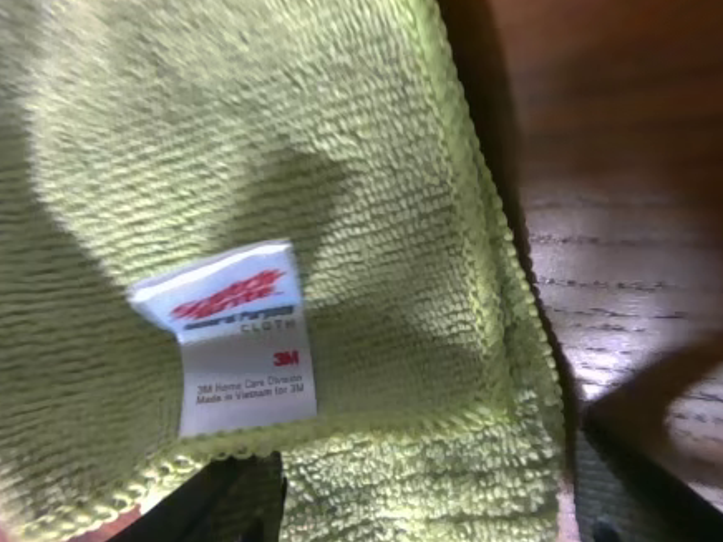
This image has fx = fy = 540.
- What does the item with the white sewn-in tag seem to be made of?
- Soft, looped fabric, like microfiber
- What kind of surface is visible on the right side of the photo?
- Dark brown, wood-grained surface
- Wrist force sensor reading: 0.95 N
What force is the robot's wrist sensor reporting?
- The wrist force sensor is reporting 0.95 N.
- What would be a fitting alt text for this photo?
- Close-up of a yellow-green cleaning cloth with a white 3M label, lying on a dark brown surface.
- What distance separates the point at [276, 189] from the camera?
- 0.085 m.
